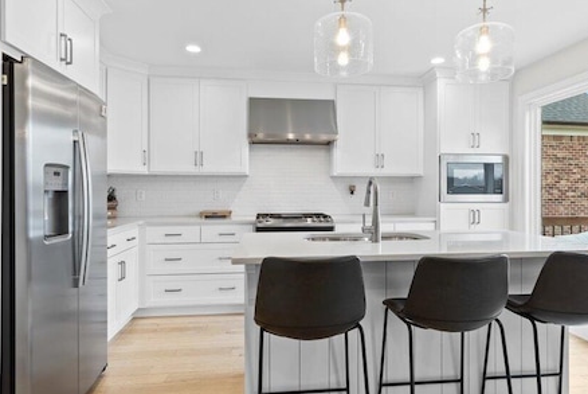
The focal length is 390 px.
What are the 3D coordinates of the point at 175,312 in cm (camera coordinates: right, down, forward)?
(-118, 115, 392)

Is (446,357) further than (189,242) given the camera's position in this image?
No

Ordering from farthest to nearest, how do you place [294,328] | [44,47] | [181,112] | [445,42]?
[181,112] > [445,42] > [44,47] > [294,328]

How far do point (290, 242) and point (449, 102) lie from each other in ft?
9.24

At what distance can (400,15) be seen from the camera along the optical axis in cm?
285

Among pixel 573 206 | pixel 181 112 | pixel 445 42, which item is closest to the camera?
pixel 445 42

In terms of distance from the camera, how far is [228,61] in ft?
12.9

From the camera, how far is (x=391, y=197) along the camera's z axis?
467 centimetres

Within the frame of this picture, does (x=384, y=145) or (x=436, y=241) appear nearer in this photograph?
(x=436, y=241)

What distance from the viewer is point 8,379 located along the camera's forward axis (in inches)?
67.6

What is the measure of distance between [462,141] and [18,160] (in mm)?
3806

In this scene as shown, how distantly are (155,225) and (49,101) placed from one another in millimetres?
2073

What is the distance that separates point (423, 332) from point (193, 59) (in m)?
3.27

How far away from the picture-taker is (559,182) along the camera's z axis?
5.10 m

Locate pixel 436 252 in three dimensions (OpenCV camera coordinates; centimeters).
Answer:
(68, 26, 182)

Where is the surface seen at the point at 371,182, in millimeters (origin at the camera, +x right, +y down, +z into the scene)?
(439, -83, 2175)

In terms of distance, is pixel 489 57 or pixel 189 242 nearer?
pixel 489 57

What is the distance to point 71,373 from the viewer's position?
2113 millimetres

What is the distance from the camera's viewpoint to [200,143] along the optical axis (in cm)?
416

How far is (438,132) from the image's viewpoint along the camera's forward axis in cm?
404

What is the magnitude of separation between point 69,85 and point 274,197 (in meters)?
2.71

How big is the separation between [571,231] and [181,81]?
4411 millimetres

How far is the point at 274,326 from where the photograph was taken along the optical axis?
1.55m
